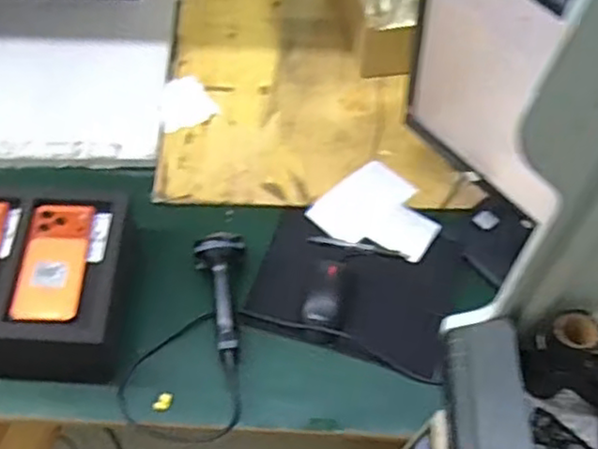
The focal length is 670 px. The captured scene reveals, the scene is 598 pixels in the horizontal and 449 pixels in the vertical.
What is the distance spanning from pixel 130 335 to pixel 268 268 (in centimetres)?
22.9

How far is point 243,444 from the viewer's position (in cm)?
141.7

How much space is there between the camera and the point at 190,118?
103.3 centimetres

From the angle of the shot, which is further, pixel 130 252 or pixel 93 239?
pixel 130 252

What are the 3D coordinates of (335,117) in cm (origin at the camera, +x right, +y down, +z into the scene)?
(5.1, -15.4, 104.8)

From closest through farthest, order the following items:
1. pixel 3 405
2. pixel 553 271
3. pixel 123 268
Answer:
pixel 553 271, pixel 3 405, pixel 123 268

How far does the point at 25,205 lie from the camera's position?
0.825 metres

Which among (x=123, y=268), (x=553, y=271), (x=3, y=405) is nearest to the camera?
(x=553, y=271)

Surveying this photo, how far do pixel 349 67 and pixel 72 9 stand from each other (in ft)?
1.545

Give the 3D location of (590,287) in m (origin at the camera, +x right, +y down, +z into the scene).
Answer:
(0.210, 0.049, 0.499)

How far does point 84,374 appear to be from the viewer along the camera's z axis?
98.4 cm

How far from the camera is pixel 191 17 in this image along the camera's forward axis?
1191mm

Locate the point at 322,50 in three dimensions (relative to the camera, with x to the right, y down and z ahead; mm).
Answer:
(34, -277, 1153)

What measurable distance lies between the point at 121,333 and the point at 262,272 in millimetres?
231

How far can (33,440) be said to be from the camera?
1.046m

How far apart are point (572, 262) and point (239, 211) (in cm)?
54.3

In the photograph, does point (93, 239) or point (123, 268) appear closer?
point (93, 239)

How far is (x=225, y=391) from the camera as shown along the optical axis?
30.90 inches

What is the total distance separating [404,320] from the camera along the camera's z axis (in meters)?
0.906

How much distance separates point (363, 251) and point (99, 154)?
0.408m

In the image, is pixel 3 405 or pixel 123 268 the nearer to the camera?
pixel 3 405

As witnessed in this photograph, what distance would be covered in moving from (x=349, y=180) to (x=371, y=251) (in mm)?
112

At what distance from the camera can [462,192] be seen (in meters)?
0.977
